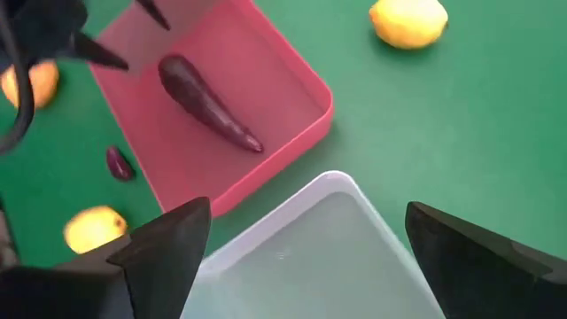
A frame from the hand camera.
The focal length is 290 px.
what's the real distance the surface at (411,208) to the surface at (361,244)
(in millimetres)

approx. 180 millimetres

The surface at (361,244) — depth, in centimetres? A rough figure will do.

approx. 27 centimetres

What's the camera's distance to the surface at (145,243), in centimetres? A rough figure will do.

approx. 7 centimetres

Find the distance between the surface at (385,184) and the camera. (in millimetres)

approx. 277 millimetres

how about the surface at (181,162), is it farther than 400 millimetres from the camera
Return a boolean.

false

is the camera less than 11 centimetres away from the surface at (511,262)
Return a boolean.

true

